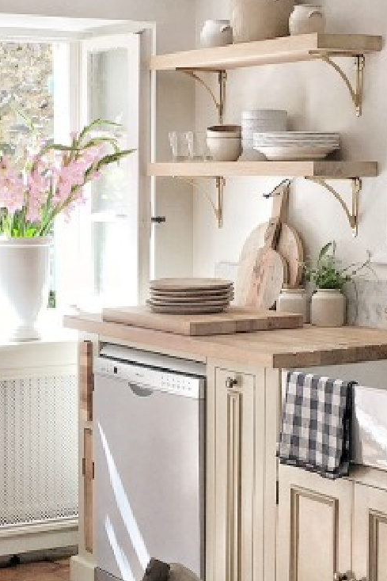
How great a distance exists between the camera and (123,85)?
218 inches

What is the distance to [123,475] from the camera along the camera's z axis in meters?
4.74

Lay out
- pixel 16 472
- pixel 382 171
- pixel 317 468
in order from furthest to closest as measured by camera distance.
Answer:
pixel 16 472
pixel 382 171
pixel 317 468

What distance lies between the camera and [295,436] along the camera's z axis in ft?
12.6

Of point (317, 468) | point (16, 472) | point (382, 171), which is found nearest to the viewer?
point (317, 468)

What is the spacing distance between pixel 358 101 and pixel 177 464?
1385 mm

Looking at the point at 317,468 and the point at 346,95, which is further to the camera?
the point at 346,95

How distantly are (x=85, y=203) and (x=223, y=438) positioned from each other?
1825 mm

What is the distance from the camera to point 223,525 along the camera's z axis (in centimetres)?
425

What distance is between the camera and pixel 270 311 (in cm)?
477

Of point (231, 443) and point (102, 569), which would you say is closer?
point (231, 443)

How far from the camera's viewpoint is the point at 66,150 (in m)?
5.42

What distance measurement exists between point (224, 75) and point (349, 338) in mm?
1500

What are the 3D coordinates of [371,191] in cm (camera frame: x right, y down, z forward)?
(62, -34, 461)

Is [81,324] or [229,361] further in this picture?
[81,324]

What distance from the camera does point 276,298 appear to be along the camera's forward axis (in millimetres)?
4932

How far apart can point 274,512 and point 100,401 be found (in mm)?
1051

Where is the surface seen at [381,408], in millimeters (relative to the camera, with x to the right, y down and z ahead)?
(505, 317, 3574)

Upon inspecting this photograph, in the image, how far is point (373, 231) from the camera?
4.61 metres

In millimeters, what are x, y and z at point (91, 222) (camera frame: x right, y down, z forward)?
(-440, -292, 5751)

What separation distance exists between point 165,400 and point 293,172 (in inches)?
35.4

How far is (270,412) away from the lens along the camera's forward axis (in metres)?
4.03

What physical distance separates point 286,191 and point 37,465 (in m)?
1.53
